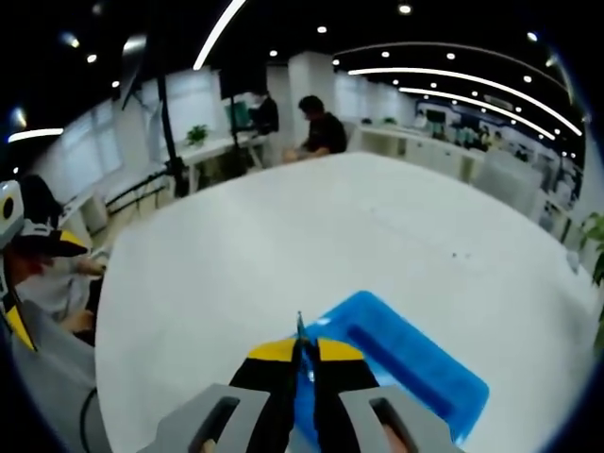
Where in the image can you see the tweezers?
(300, 328)

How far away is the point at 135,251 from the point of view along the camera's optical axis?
1.135ft

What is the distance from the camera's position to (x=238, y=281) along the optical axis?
0.896ft

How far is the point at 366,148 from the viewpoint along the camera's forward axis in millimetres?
2955

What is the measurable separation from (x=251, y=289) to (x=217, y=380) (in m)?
0.13

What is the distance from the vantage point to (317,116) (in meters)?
1.55

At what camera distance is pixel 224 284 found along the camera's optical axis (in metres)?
0.27

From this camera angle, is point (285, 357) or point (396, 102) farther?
point (396, 102)

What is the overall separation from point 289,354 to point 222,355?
149mm

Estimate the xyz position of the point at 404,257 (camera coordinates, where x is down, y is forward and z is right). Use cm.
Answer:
(2.8, 29.5, 16.2)

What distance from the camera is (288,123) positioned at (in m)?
3.66

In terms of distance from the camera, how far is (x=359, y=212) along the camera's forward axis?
1.365ft

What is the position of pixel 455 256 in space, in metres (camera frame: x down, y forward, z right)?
(0.029, 0.285, 0.272)

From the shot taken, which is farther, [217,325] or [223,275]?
[223,275]

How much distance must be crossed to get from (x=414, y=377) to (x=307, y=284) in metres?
0.18

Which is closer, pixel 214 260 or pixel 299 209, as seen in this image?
pixel 214 260

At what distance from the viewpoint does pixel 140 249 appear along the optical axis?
352 mm

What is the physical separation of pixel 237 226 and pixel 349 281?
258 mm
